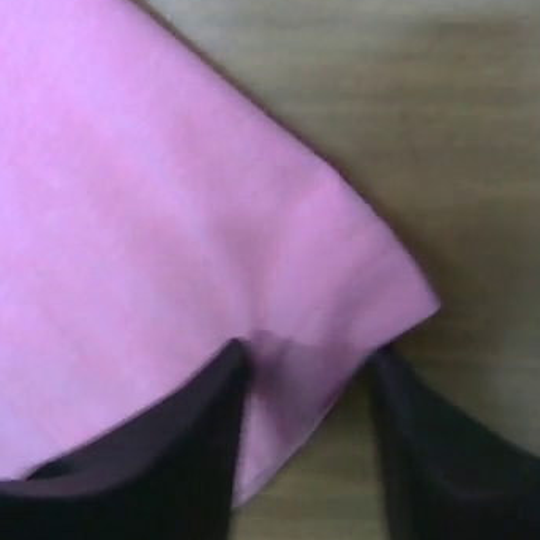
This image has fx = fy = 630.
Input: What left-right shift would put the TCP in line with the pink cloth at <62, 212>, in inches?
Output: 2.4 inches to the left, approximately.
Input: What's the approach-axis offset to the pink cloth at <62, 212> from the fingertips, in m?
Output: About 0.029 meters along the axis.
